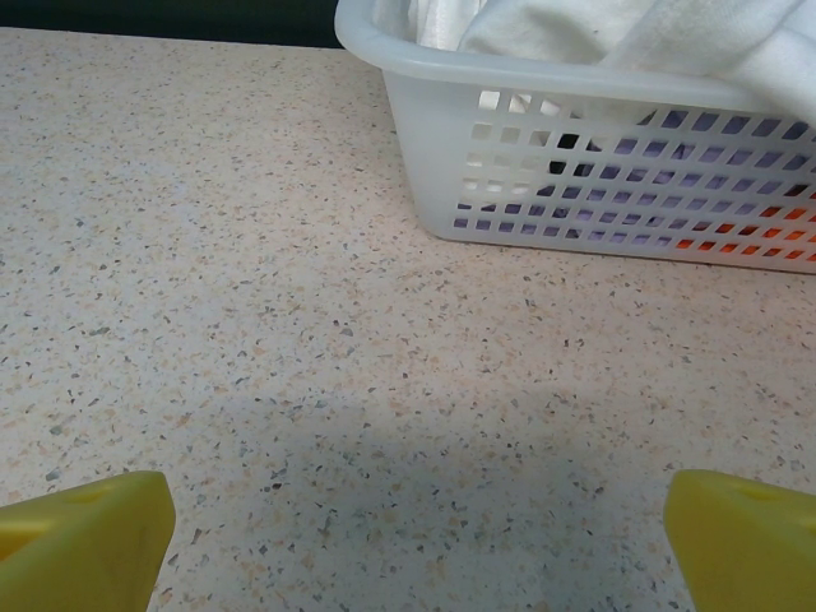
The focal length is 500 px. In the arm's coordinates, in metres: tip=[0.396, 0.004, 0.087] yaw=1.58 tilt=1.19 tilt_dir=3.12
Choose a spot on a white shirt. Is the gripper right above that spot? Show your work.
White shirt: at (599, 32)
Where the gripper would land: (397, 594)
Offset right in the image ≈ 0.056 m
Offset up in the image ≈ 0.133 m
Image right, in the arm's axes = (cos(yaw), sin(yaw)) = (cos(1.58), sin(1.58)) = (-0.009, 1.000)
Image up, in the arm's axes = (-sin(yaw), cos(yaw)) = (-1.000, -0.009)
Move = offset right × image right + offset up × image up = 0.056 × (-0.009, 1.000) + 0.133 × (-1.000, -0.009) = (-0.134, 0.055) m
New position = tip + move = (0.396, 0.004) + (-0.134, 0.055) = (0.262, 0.059) m
Length of the move = √((-0.134)² + 0.055²) = 0.145 m
Lined up (within 0.02 m)? 0.145 ≥ 0.02, so no
